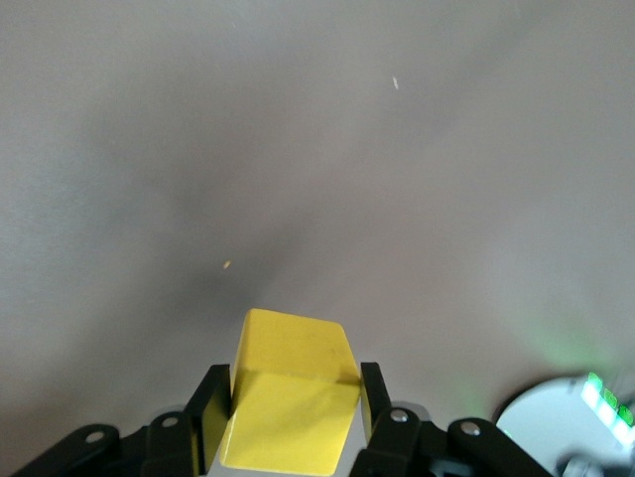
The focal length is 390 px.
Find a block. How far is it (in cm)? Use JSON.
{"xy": [296, 375], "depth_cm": 14.1}
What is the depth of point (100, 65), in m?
0.26
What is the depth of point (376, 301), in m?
0.41
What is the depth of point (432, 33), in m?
0.28
